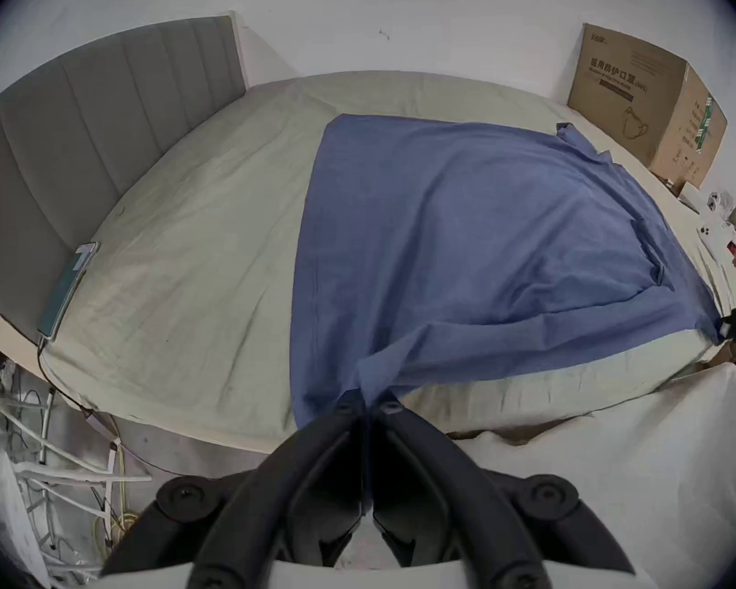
Prompt: Depth reading at the surface at (x=320, y=242)?
Response: 22.1 centimeters

Prompt: Given the surface at (x=368, y=436) and the surface at (x=262, y=150), return the one farther from the camera.
Response: the surface at (x=262, y=150)

Prompt: Depth ordering question: the surface at (x=507, y=155) in front of the surface at (x=190, y=360) relative to the camera? Answer yes or no.
Response: no

Prompt: the depth at the surface at (x=463, y=207)?
Response: 24.3 centimeters

Prompt: For this image, determine the depth of the surface at (x=295, y=459).
Response: 6.2 centimeters

